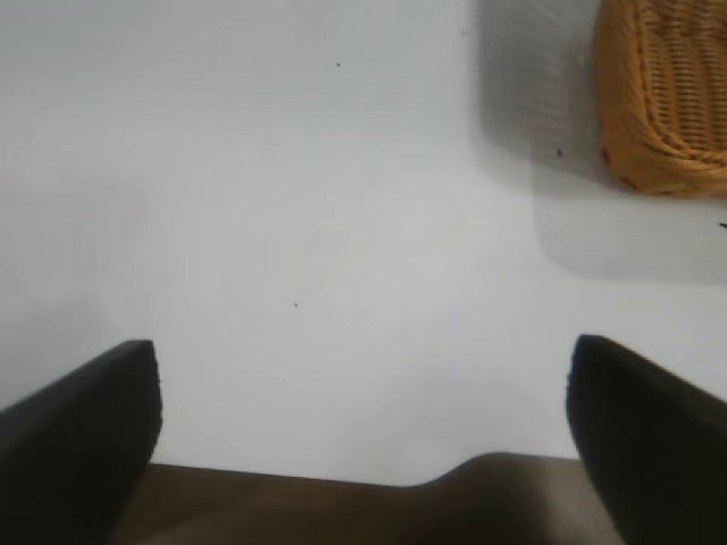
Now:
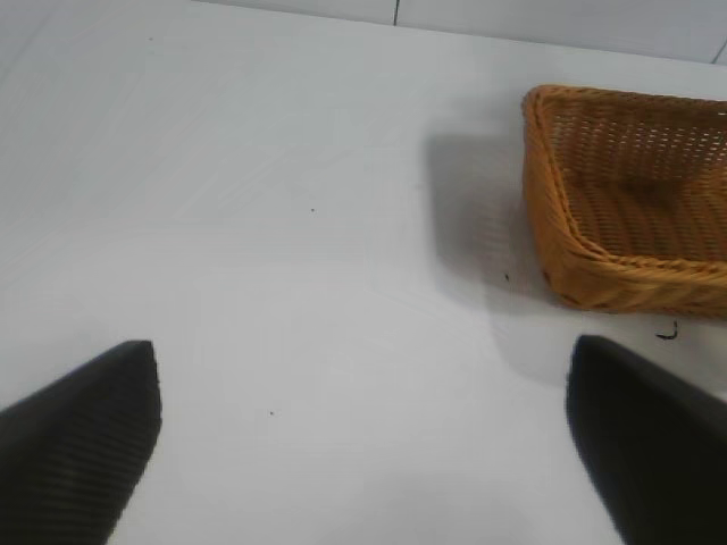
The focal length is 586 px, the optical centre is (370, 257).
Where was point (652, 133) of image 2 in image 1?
out of view
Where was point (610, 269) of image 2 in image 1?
[689, 168]
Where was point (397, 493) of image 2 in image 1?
[420, 389]
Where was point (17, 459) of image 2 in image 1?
on the gripper
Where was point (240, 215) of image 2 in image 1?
[255, 68]
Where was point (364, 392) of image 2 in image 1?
[391, 283]
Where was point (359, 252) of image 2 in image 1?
[392, 119]
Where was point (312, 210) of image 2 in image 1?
[339, 63]
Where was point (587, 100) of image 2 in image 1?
out of view
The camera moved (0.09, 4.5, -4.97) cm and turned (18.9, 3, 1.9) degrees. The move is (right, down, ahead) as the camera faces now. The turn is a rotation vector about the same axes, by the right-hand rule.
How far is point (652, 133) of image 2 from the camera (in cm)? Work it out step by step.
Same point in image 1: out of view, so can't triangulate
Depth by eye ≈ 50.2 cm
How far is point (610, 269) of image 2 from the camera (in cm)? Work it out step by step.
Same point in image 1: (689, 168)
Lens distortion: small
Corrected for the turn = (689, 168) rotated by (-18.9, -3, -1.9) degrees = (651, 353)
Disparity in y = 353 − 269 = 84 px
Pixels from centre = 353 − 257 = 96 px
Depth = (focal length × move down − pixels from centre × move ahead) ÷ disparity = (586 × 4.5 − 96 × (-4.97)) ÷ 84 = (2637 − (-477.12)) ÷ 84 = 3114.12 ÷ 84 = 37.1 cm
